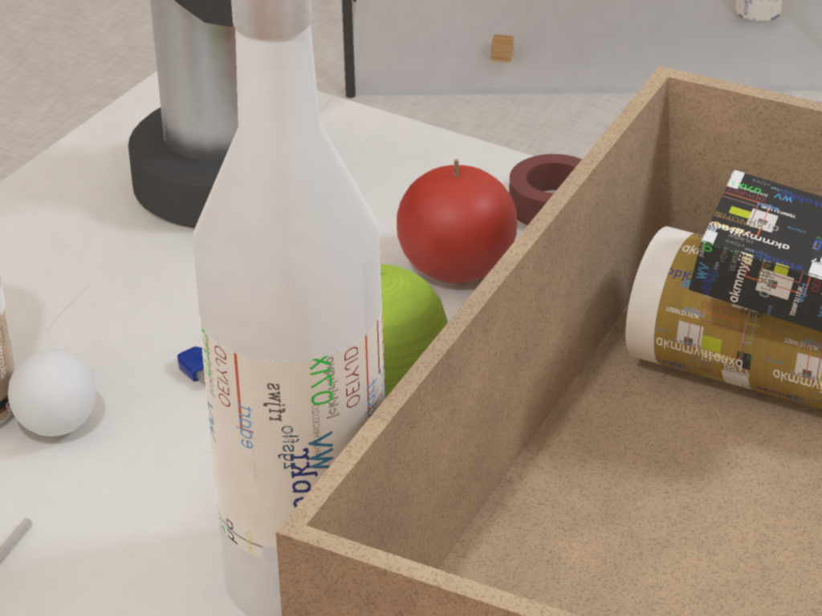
Depth check: which is nearer the camera, the bottle near [282, 300] or the ball near [51, 392]? -> The bottle.
Estimate how far from the lens the spot at [88, 127] is. (in cm) -> Around 130.1 cm.
Estimate the distance from the camera to the spot at [451, 303]. (in cm) -> Around 114.6 cm.
